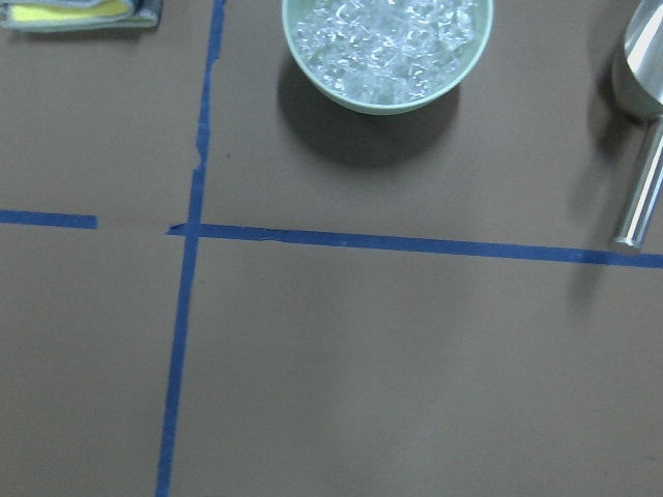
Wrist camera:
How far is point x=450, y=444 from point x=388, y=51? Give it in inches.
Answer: approximately 10.9 inches
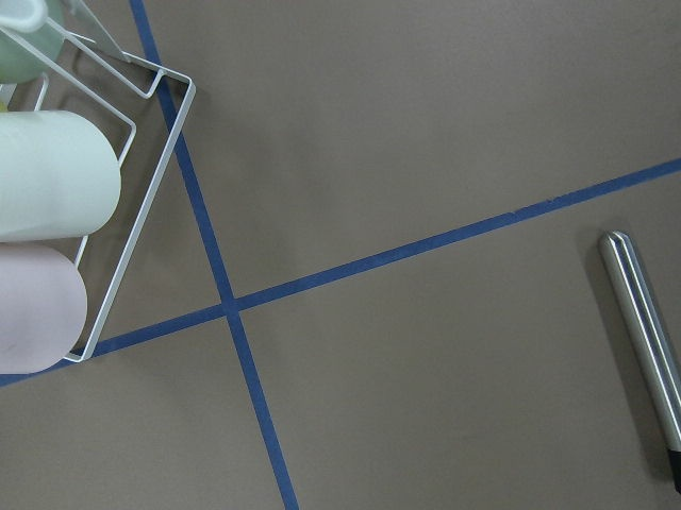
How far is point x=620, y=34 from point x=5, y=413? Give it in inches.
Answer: approximately 22.5 inches
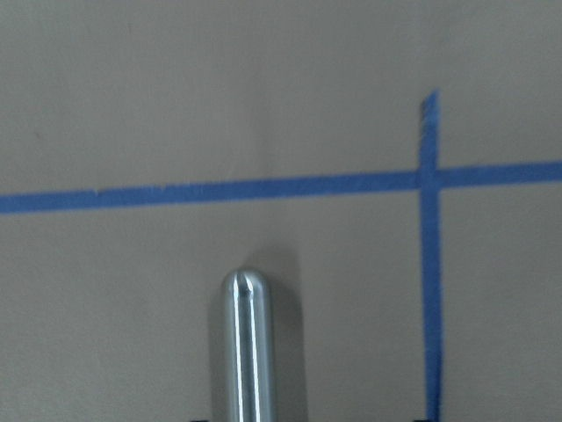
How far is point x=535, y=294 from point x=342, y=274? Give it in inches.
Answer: approximately 4.0 inches
